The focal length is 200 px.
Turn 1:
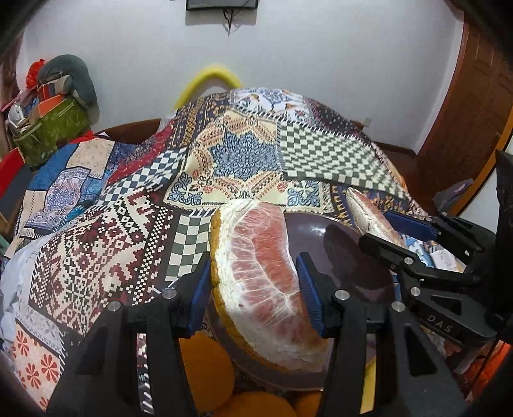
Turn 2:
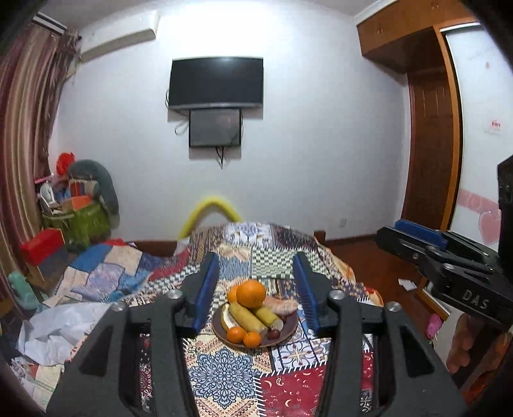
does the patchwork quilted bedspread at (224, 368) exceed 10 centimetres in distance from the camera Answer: yes
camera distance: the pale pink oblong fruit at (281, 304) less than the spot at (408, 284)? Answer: yes
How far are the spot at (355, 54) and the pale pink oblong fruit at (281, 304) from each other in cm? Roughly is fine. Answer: 218
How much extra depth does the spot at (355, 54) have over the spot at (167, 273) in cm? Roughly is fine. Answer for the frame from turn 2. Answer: 73
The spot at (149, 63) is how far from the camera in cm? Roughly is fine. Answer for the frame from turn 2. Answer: 113
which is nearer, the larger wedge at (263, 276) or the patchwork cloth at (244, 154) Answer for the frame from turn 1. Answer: larger wedge
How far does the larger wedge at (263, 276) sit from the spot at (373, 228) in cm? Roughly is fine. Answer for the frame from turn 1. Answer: 10
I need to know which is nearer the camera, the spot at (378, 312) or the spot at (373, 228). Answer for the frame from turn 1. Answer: spot at (378, 312)
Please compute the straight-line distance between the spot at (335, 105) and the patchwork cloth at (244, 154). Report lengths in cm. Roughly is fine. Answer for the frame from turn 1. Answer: 131
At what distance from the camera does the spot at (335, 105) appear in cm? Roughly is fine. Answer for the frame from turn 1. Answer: 127
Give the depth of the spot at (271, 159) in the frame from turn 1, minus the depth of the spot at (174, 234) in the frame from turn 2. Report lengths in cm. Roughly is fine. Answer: -127
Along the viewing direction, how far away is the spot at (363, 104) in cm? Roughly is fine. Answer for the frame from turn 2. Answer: 152
